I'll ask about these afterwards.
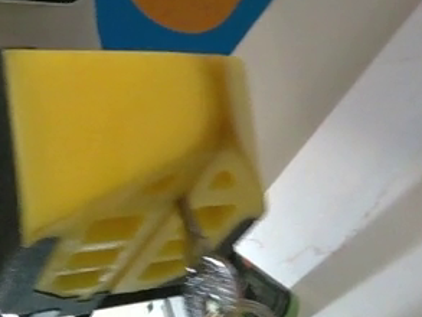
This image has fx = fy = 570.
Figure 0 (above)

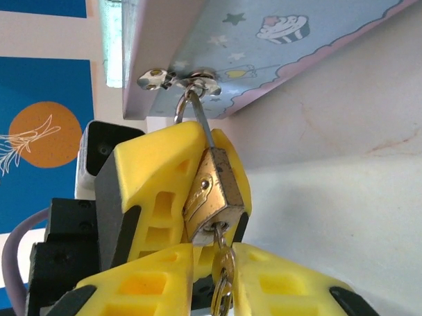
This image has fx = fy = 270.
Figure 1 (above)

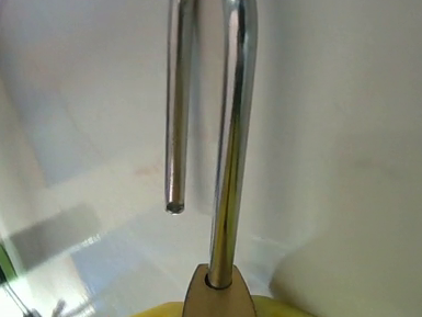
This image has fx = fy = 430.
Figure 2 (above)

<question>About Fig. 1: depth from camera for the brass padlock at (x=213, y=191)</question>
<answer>90 mm</answer>
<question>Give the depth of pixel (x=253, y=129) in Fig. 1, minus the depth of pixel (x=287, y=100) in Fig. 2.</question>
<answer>121 mm</answer>
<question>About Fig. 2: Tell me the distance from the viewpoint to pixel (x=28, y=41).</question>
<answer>145 mm</answer>
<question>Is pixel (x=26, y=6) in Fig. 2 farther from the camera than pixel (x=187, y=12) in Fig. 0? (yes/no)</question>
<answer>no</answer>
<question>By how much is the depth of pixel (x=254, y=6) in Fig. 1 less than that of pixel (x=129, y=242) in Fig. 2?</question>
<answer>66 mm</answer>
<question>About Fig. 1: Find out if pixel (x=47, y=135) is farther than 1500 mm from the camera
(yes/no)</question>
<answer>no</answer>
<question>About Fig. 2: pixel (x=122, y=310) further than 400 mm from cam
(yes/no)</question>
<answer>no</answer>
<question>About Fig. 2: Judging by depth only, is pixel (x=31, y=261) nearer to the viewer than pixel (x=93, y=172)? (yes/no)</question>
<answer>no</answer>
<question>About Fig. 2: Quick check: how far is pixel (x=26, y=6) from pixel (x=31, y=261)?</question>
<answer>269 mm</answer>
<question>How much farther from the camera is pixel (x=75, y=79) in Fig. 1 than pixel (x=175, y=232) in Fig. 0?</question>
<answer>575 mm</answer>
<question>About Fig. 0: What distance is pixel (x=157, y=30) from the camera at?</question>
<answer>687 mm</answer>
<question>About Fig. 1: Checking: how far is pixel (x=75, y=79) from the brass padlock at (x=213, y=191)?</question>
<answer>714 mm</answer>
